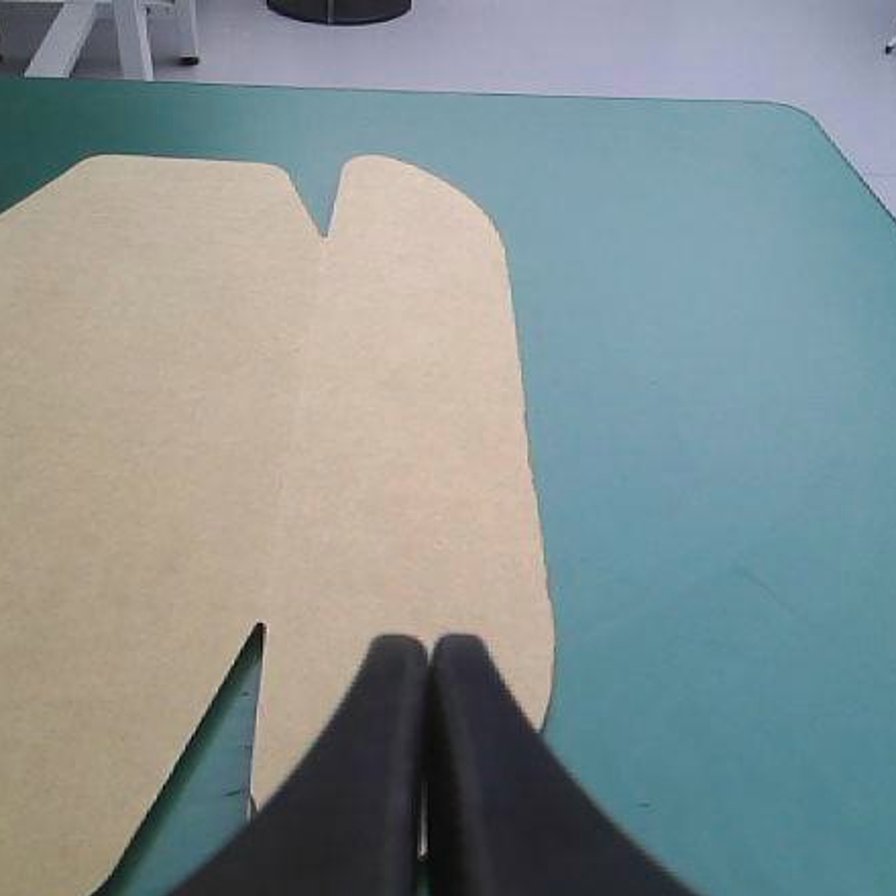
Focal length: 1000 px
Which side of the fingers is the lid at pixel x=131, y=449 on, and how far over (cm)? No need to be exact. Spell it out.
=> Twelve centimetres left.
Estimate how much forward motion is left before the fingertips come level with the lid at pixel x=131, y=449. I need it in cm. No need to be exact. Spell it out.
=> Twenty-eight centimetres.
